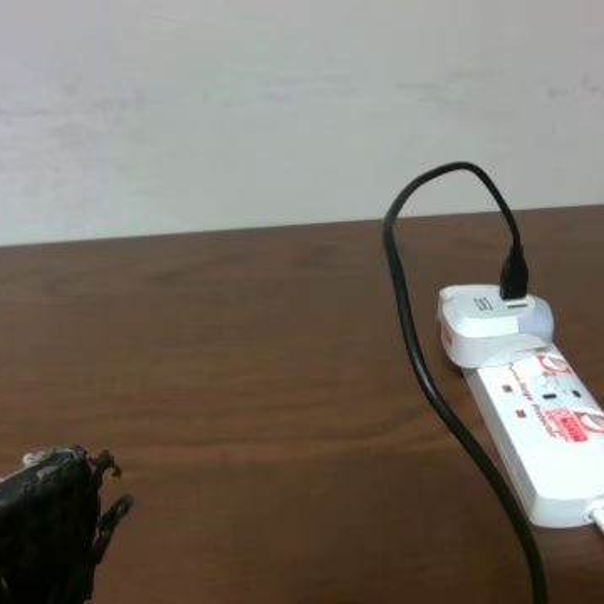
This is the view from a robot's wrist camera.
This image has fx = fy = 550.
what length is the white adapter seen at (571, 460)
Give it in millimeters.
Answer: 152mm
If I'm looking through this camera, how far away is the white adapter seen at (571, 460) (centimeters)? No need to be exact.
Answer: 28cm
